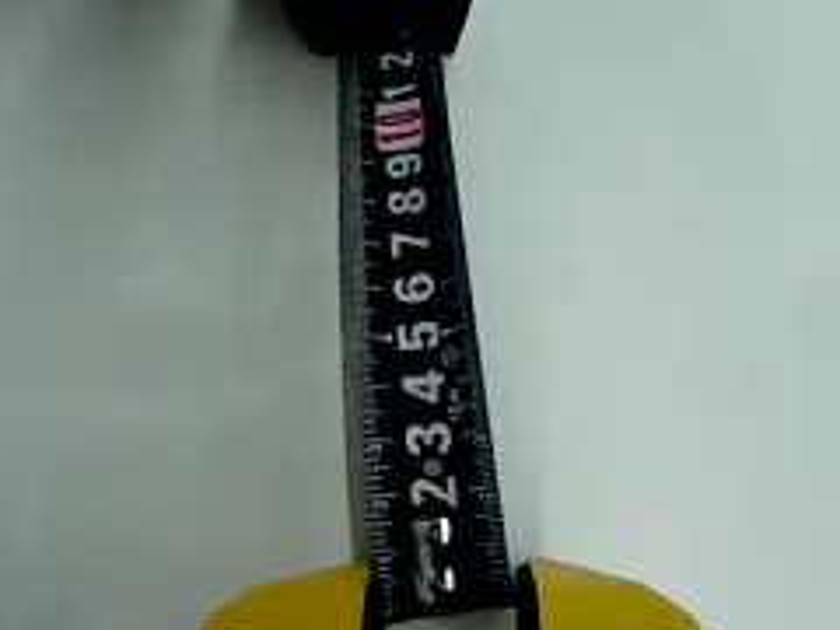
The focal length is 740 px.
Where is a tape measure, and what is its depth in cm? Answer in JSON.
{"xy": [428, 498], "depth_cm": 12.1}
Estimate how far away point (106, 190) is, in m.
0.164
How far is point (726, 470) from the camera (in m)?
0.138
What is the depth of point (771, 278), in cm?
16.0
